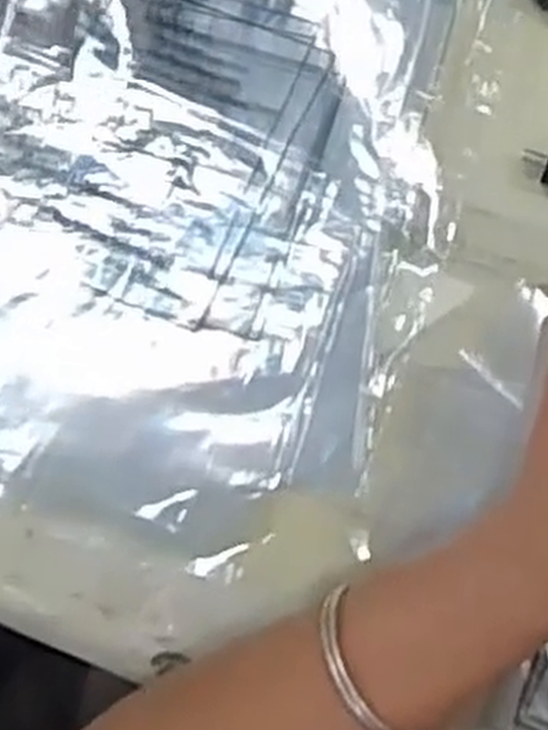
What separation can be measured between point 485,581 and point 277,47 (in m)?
0.262

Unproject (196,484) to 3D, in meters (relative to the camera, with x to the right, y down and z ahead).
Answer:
(-0.033, 0.050, 0.470)

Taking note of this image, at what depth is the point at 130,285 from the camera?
485mm

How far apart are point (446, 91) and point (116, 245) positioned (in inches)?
6.67

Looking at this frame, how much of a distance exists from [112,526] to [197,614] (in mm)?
52

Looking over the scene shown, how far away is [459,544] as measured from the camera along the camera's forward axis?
0.426 meters

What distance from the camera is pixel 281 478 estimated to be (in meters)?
0.465

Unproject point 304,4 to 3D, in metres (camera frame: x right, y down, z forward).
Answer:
(0.015, -0.178, 0.508)

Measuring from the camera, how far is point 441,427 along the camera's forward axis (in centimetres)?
46.5

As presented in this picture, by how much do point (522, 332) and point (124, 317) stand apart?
177 mm

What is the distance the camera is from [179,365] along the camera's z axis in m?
0.477

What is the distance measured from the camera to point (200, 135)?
493 mm

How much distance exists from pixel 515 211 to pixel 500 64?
6.9 centimetres

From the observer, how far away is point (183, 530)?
0.468 metres

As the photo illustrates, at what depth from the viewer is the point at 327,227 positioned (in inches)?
18.96

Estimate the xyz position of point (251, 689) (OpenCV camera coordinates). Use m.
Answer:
(-0.008, 0.117, 0.413)

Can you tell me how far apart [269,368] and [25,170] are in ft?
0.495

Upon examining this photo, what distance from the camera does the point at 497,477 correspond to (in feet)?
1.513
